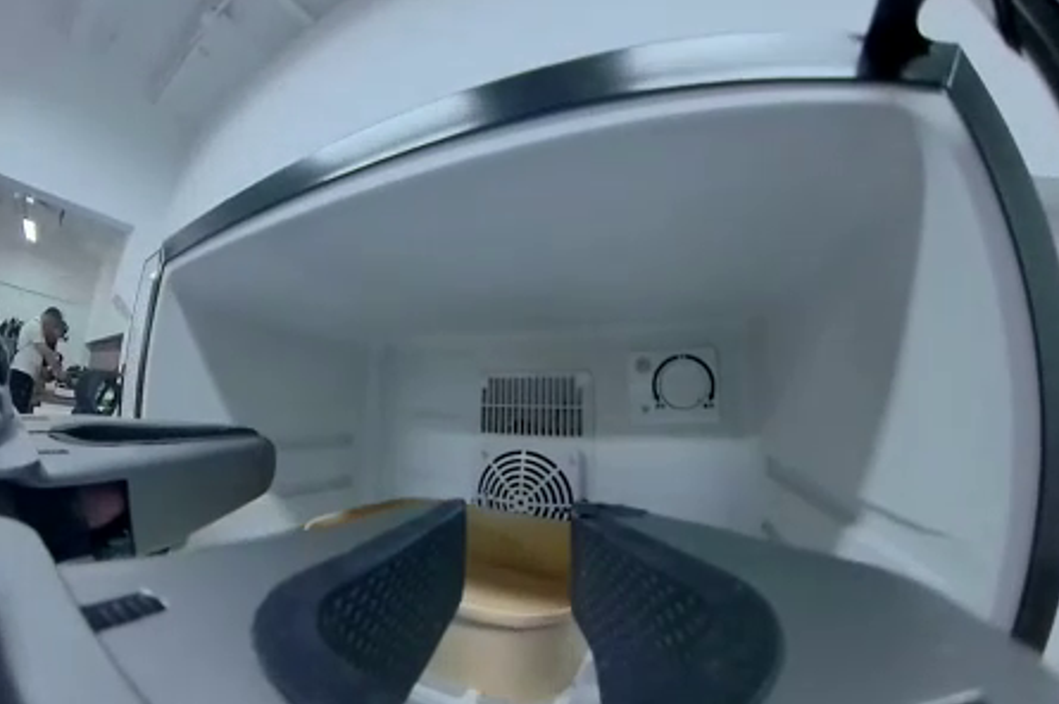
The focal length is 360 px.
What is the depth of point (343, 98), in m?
1.089
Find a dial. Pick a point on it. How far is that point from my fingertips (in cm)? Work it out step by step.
Where the fingertips would meet: at (494, 497), depth ≈ 10.7 cm
Dial: at (684, 386), depth ≈ 25.2 cm
Ahead = object depth − fingertip depth = 25.2 − 10.7 = 14.5 cm
Right of the fingertips ≈ 13.2 cm
Down from the fingertips ≈ -1.0 cm
Straight-line distance = √(ahead² + right² + down²) = √(14.5² + 13.2² + (-1.0)²) = 19.6 cm
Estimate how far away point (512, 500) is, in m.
0.286
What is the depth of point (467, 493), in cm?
30.2
